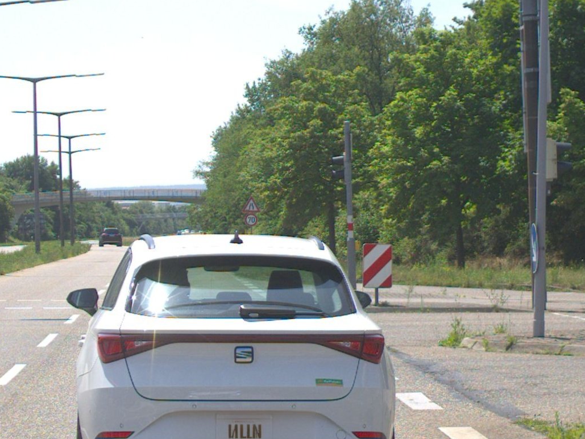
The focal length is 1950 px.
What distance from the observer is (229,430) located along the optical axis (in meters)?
9.56

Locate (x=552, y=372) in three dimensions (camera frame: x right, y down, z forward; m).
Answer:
(2.61, 1.52, 19.62)

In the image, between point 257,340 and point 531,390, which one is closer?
point 257,340

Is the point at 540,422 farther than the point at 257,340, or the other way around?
the point at 540,422

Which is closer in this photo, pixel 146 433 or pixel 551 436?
pixel 146 433

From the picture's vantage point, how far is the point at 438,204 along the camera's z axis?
5988 cm

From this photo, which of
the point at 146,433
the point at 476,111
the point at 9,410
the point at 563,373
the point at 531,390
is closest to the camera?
the point at 146,433

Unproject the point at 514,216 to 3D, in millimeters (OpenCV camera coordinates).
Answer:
(7308, -80, 64584)

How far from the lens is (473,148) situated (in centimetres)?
5916

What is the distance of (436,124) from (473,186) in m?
2.56

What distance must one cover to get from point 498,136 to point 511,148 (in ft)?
3.12

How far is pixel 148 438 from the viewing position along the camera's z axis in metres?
9.56

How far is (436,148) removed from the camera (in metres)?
59.3

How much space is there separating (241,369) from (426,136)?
50165 mm

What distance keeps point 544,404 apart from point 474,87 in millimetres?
43509

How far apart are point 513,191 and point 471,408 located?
44226 mm

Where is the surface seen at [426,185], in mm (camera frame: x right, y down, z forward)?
(4107, -1030, 60146)

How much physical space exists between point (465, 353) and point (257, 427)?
43.0 feet

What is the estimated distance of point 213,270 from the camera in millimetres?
9968

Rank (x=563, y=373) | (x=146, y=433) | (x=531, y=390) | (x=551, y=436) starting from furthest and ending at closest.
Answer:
1. (x=563, y=373)
2. (x=531, y=390)
3. (x=551, y=436)
4. (x=146, y=433)

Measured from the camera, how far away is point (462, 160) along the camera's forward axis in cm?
5871

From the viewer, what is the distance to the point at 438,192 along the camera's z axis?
59.7m

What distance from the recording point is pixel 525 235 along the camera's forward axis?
2544 inches
